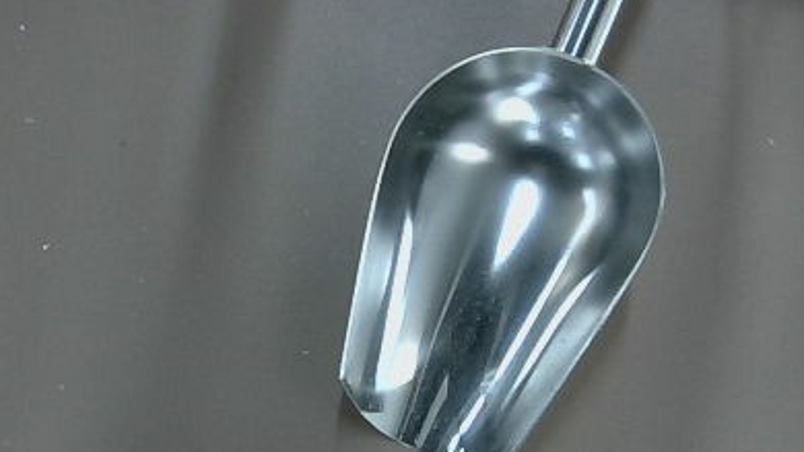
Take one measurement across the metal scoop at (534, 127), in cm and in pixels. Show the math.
Actual span: about 8.8 cm
Edges: (439, 74), (661, 197)
Span in the image = sqrt((661 - 439)^2 + (197 - 74)^2) = 254 px
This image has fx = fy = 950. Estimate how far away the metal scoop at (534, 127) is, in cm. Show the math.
Depth = focal length * actual span / span in the image = 950 * 8.8 / 254 = 32.9 cm
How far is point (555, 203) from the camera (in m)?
0.346
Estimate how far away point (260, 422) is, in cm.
35.6
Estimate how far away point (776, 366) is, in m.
0.357
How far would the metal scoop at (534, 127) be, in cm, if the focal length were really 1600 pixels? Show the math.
Depth = focal length * actual span / span in the image = 1600 * 8.8 / 254 = 55.4 cm
